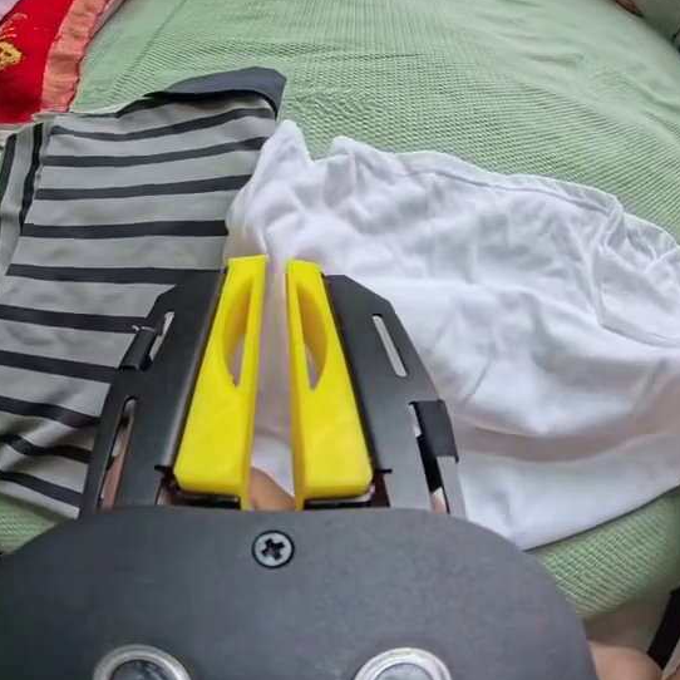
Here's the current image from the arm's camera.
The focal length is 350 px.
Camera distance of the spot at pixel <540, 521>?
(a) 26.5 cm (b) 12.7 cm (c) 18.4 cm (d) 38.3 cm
a
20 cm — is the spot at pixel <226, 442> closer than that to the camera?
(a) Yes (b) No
a
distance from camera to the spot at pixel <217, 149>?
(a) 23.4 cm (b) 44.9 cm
a
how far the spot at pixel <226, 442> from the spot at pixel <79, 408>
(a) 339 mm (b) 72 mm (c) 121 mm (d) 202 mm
d
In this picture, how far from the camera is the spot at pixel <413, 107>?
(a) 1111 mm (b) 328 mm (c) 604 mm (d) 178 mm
b
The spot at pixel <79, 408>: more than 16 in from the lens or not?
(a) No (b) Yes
a
